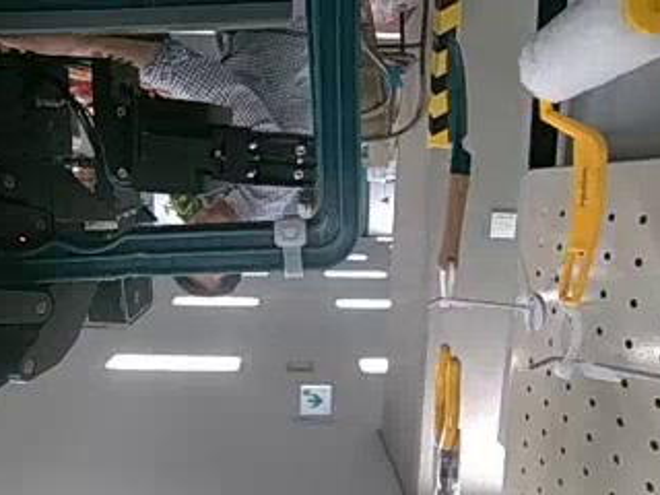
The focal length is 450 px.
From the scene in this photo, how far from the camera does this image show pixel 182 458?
9.277ft

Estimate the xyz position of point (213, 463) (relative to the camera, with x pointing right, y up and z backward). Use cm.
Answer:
(-75.4, -139.2, -280.9)

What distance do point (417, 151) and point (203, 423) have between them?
2317mm

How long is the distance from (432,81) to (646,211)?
2076 mm

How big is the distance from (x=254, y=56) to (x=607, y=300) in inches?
39.75

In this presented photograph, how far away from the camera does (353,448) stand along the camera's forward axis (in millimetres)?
2974

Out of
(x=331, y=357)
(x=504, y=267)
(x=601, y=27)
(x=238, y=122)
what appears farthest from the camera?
(x=331, y=357)

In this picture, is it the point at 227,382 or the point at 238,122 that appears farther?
the point at 227,382

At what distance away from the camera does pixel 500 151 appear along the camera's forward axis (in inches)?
84.26

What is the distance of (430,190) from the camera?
7.484ft

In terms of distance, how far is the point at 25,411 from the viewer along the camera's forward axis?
308.2 cm

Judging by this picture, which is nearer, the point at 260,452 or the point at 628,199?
the point at 628,199

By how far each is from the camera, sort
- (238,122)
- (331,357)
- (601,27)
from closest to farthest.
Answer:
(601,27) → (238,122) → (331,357)

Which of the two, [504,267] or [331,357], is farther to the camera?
[331,357]

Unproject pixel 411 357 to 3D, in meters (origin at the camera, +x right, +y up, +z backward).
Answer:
(0.445, -0.614, -2.512)

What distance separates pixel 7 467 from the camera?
270.1cm

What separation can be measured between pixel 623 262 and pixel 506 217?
1.955 m

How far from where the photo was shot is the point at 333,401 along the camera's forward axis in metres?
3.331

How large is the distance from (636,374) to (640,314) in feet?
0.219

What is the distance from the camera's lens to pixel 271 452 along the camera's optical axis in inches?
114.34

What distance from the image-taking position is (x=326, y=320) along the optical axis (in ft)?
13.419

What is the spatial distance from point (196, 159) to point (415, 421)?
7.991ft

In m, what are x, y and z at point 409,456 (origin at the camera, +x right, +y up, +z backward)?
(0.434, -1.163, -2.494)
